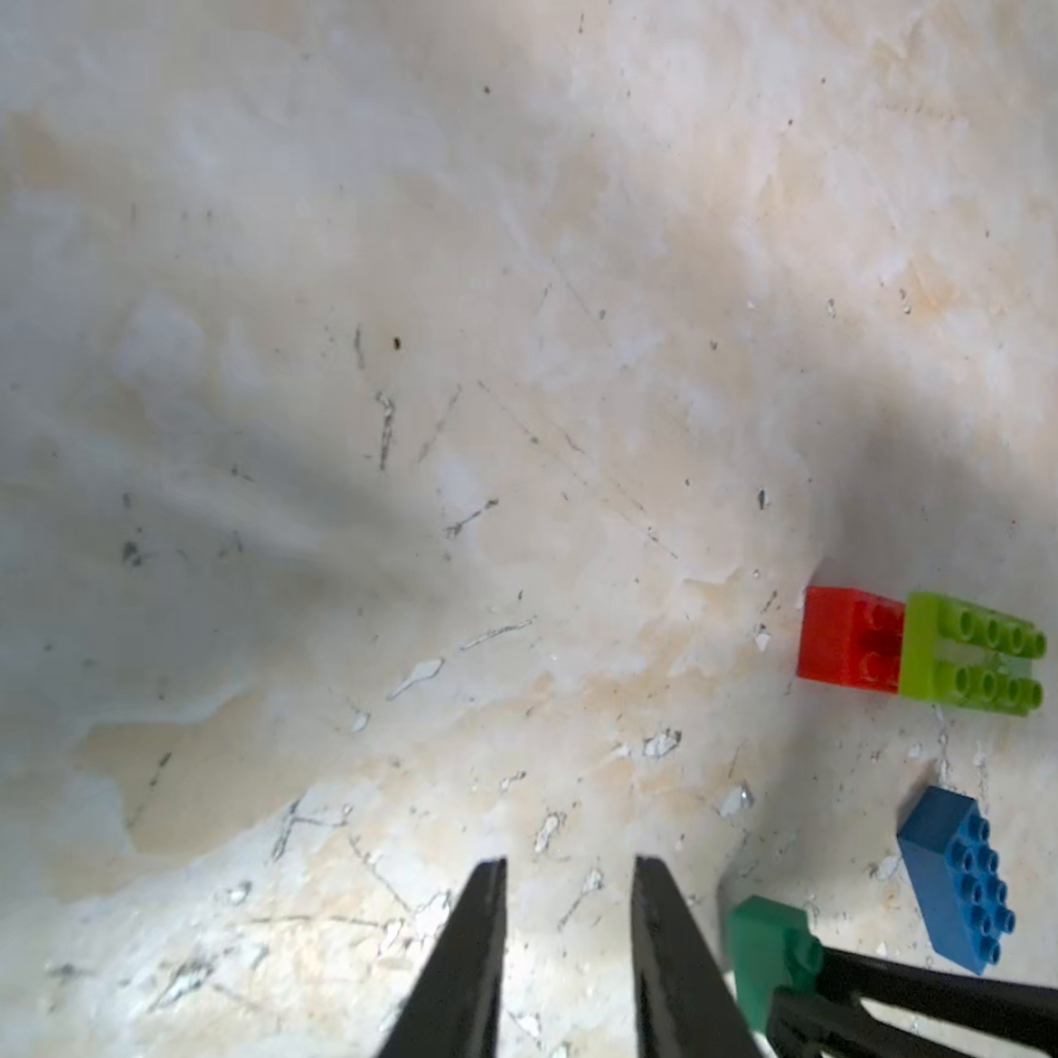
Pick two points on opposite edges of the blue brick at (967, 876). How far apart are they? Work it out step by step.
Actual span ≈ 3.4 cm
Opposite edges: (916, 893), (998, 866)
Apparent span = √((998 - 916)² + (893 - 866)²) = 86 px
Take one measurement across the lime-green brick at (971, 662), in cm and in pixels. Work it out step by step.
Actual span ≈ 3.0 cm
Opposite edges: (965, 707), (980, 607)
Apparent span = √((980 - 965)² + (707 - 607)²) = 101 px
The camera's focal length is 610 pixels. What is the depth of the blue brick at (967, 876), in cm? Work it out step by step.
Depth = focal length × actual span / apparent span = 610 × 3.4 / 86 = 24.1 cm
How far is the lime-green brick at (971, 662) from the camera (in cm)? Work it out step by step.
Depth = focal length × actual span / apparent span = 610 × 3.0 / 101 = 18.1 cm
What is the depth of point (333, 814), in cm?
13.6
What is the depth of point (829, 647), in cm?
21.2
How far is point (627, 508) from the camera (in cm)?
18.1
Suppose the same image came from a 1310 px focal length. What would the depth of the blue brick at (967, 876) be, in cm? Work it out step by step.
Depth = focal length × actual span / apparent span = 1310 × 3.4 / 86 = 51.8 cm
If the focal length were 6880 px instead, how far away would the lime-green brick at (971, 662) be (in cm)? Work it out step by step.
Depth = focal length × actual span / apparent span = 6880 × 3.0 / 101 = 204.4 cm
